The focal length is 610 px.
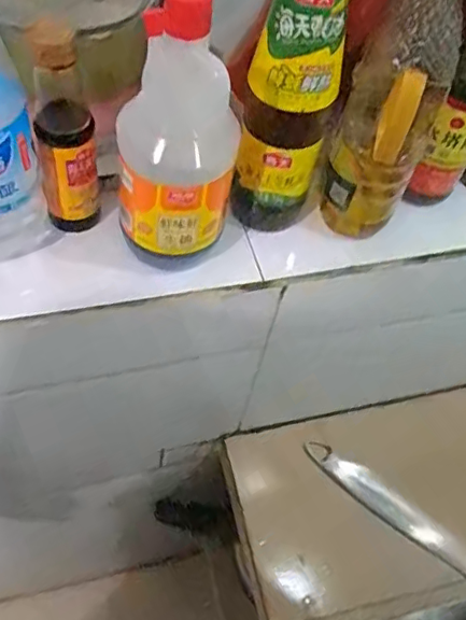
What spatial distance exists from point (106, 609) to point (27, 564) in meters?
0.204

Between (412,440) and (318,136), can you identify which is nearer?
(318,136)

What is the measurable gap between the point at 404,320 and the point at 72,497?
496 millimetres

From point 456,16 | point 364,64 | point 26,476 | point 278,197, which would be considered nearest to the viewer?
point 456,16

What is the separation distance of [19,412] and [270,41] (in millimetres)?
415

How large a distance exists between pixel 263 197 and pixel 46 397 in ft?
0.931

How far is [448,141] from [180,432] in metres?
0.448

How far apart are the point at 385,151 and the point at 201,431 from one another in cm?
43.4

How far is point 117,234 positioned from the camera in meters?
0.528

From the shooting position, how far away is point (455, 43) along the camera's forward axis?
0.409 m

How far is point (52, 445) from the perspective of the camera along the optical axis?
0.684m

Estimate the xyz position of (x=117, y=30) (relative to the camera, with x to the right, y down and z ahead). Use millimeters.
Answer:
(-100, -242, 519)

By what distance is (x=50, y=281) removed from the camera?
0.519m

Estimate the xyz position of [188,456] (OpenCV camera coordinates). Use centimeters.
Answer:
(-5.8, 19.3, 81.6)

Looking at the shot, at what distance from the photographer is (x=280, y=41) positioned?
0.401m

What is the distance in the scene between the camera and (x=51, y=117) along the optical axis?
450 mm

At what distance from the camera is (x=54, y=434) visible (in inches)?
26.11

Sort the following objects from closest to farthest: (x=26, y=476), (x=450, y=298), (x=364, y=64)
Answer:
1. (x=364, y=64)
2. (x=450, y=298)
3. (x=26, y=476)

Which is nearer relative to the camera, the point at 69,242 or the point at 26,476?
the point at 69,242

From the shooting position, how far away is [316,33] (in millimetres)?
393

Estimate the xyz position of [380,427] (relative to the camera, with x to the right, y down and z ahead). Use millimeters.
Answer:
(201, 160, 852)

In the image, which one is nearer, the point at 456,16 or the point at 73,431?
the point at 456,16

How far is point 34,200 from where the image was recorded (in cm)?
46.4
